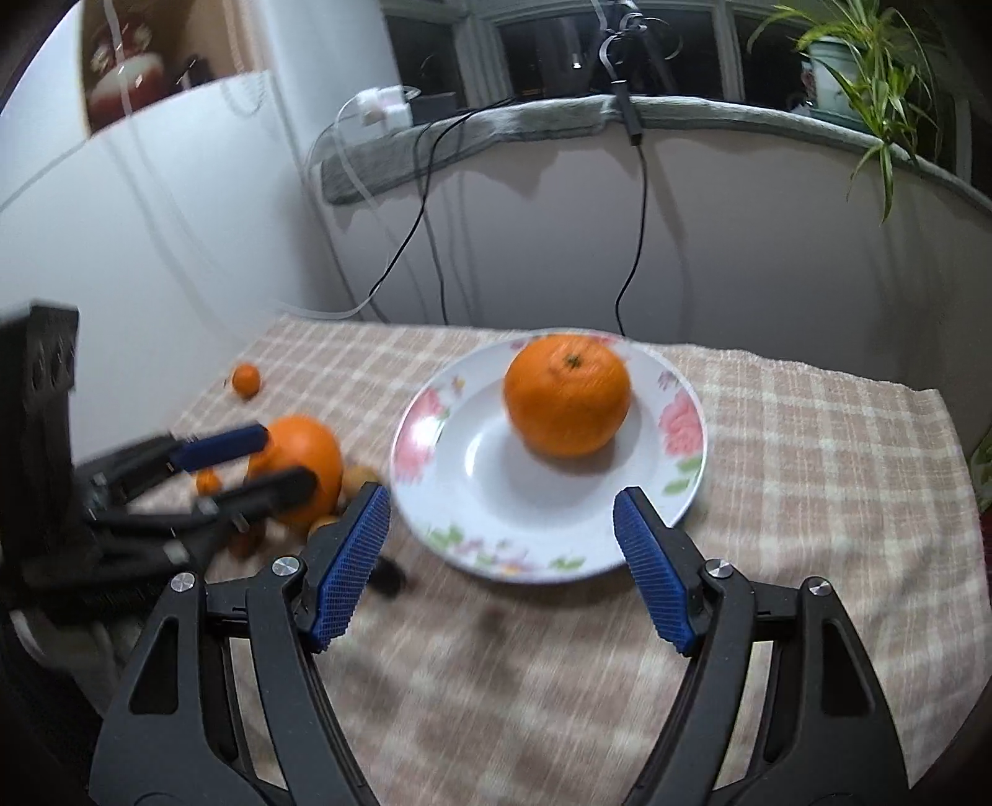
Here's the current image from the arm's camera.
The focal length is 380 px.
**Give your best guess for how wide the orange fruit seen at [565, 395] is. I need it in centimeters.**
approximately 6.9 centimeters

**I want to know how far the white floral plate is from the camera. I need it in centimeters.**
approximately 22.1 centimeters

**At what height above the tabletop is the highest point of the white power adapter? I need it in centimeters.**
approximately 26.2 centimeters

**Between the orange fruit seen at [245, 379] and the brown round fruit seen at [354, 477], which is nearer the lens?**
the brown round fruit

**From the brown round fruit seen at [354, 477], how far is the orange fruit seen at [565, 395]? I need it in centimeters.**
approximately 13.6 centimeters

